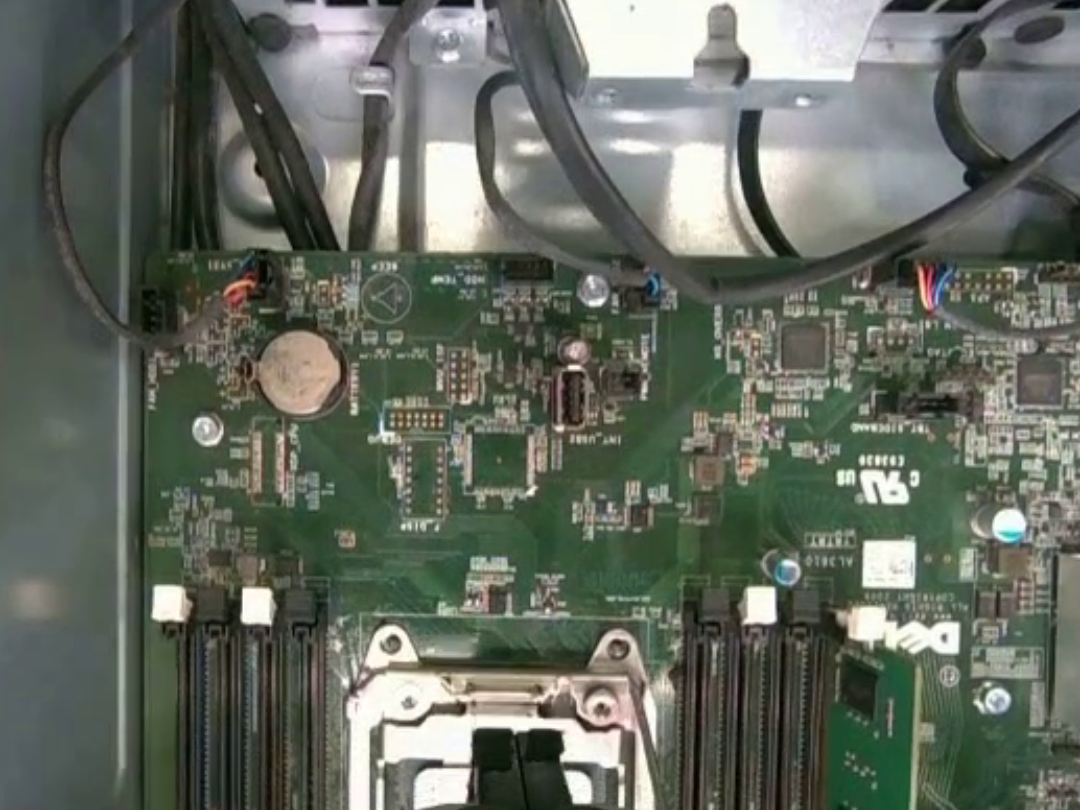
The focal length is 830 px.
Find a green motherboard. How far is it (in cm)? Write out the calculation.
Location: (487, 456)
Edges: (147, 577), (1056, 595)
Size in the image = √((1056 − 147)² + (595 − 577)²) = 909 px
Real size ≈ 22.5 cm
Distance from the camera = focal length × real size / size in the image = 830 × 22.5 / 909 = 20.5 cm
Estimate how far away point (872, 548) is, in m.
0.202
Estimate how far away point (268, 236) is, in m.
0.219
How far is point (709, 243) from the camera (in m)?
0.215
